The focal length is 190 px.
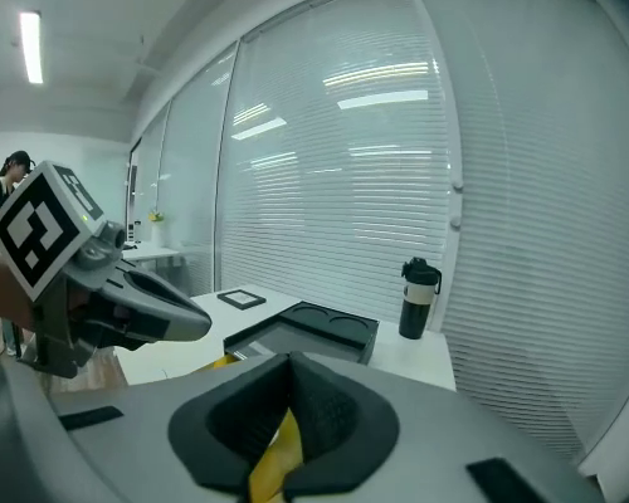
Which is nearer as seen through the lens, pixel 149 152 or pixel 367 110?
pixel 367 110

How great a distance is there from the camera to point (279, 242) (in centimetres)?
77.0

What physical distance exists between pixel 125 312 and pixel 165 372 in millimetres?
267

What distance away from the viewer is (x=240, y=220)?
2.870ft

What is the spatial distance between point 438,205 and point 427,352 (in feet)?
1.301

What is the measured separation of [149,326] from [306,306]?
0.365 meters

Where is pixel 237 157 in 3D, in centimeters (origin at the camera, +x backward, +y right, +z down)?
(-86.8, -38.6, -48.4)

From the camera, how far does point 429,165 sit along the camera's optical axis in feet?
1.647

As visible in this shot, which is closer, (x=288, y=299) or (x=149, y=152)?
(x=288, y=299)

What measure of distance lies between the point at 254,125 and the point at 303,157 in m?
0.372

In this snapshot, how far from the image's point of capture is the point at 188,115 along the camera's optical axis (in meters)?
1.139

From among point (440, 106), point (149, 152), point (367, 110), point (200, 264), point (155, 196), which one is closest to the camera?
point (440, 106)

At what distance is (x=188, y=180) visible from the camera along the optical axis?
1115mm

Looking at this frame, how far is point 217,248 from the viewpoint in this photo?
97.1 centimetres

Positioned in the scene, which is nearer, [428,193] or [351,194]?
[428,193]

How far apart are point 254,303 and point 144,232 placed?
1.902 metres

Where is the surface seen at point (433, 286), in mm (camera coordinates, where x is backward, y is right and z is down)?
(-437, 298, 84)

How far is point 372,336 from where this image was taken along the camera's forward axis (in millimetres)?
327

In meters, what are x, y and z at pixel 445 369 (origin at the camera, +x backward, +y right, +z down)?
(-0.330, 0.288, 0.247)

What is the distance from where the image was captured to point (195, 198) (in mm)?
1064

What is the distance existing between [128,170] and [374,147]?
12.912ft

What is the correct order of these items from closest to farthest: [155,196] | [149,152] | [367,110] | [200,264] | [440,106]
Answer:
1. [440,106]
2. [367,110]
3. [200,264]
4. [155,196]
5. [149,152]

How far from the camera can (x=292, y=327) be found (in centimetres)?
36.8
